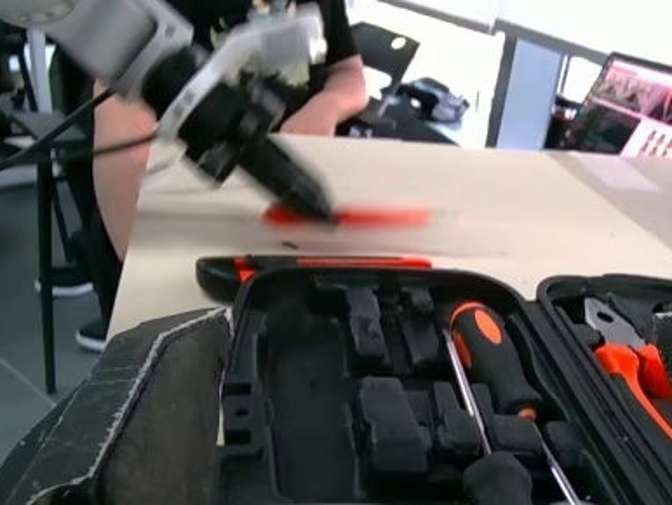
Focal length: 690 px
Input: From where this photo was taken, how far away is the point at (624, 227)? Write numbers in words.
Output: Five hundred eighty-three millimetres.
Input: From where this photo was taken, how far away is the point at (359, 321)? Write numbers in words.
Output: Three hundred nineteen millimetres.
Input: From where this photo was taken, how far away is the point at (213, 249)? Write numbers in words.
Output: Four hundred forty-five millimetres.
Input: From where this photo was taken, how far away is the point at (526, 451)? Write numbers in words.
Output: Two hundred forty-two millimetres.
